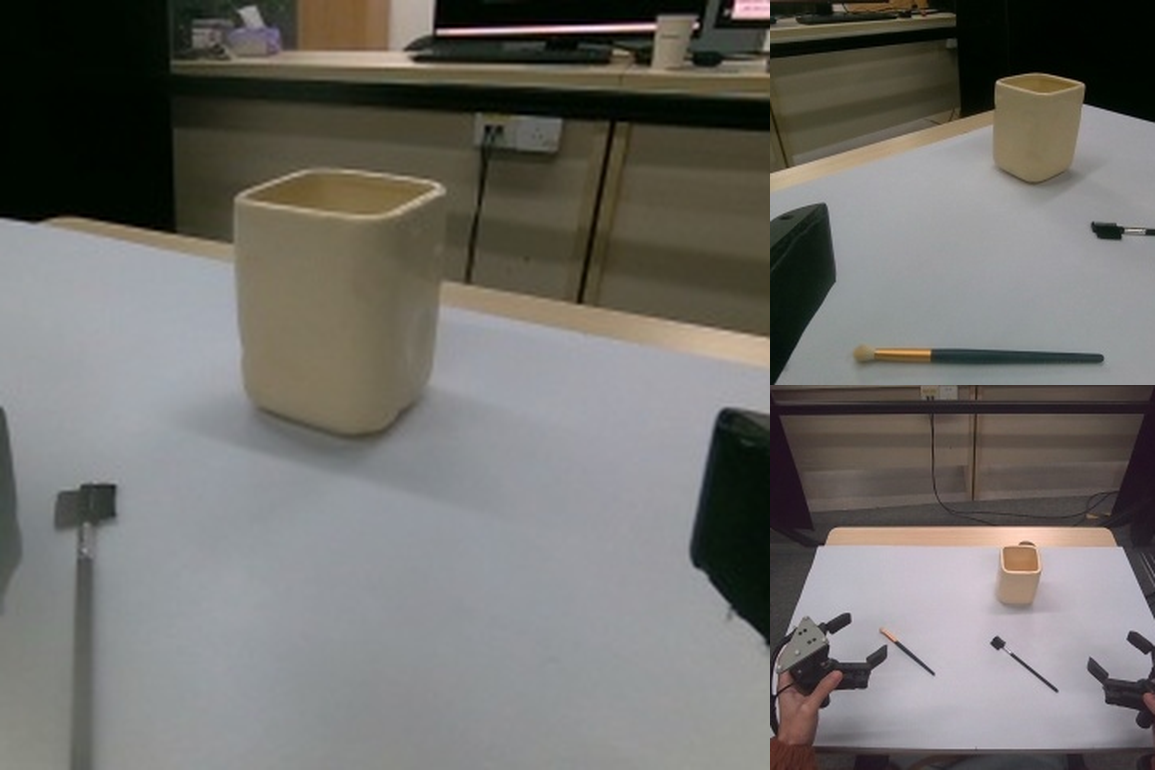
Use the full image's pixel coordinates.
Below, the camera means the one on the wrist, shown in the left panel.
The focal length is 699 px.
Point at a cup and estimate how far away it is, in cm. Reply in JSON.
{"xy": [341, 300], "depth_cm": 30.0}
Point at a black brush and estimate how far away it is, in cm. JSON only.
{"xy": [84, 627], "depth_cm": 23.8}
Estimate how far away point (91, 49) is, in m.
1.280
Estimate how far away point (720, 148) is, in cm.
127.6
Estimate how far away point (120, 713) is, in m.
0.209
